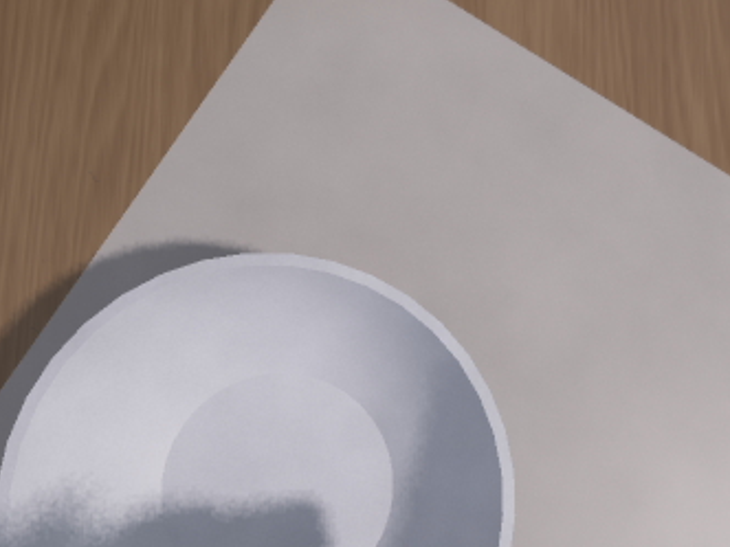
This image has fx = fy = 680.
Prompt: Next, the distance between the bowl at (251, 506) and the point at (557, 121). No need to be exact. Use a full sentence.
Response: Taking depth into account, the bowl at (251, 506) and the point at (557, 121) are 6 inches apart.

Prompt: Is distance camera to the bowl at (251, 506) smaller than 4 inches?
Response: No

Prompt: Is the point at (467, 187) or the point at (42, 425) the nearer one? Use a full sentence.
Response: Comparing how far the point at (467, 187) and the point at (42, 425) are from the camera, the nearer is the point at (42, 425).

